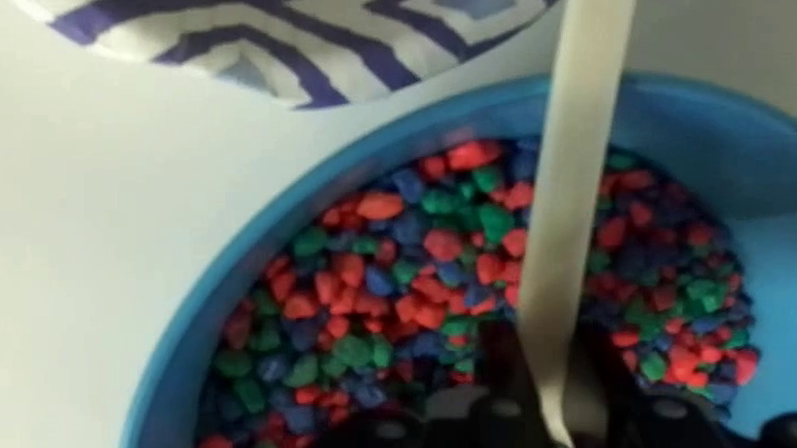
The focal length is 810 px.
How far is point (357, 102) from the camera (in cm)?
15.9
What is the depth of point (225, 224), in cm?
19.8
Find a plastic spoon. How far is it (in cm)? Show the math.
Location: (577, 146)
Edge pixels: (532, 204), (595, 213)
Size in the image = √((595 − 532)² + (213 − 204)²) = 64 px
Actual size ≈ 1.2 cm
Distance = focal length × actual size ÷ size in the image = 810 × 1.2 ÷ 64 = 15.2 cm
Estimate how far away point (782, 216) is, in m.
0.174
